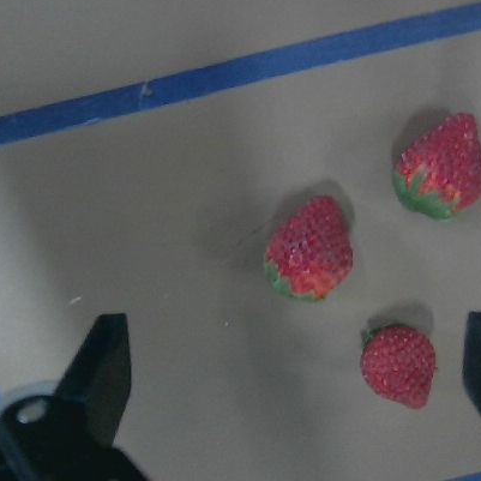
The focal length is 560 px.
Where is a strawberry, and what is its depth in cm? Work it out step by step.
Location: (308, 256)
Endpoints: (275, 289), (343, 220)
Span in the image = √((343 - 275)² + (289 - 220)²) = 97 px
Actual span ≈ 3.6 cm
Distance = focal length × actual span / span in the image = 560 × 3.6 / 97 = 20.8 cm
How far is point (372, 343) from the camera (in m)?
0.236
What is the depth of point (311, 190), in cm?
21.5
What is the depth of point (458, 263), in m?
0.236
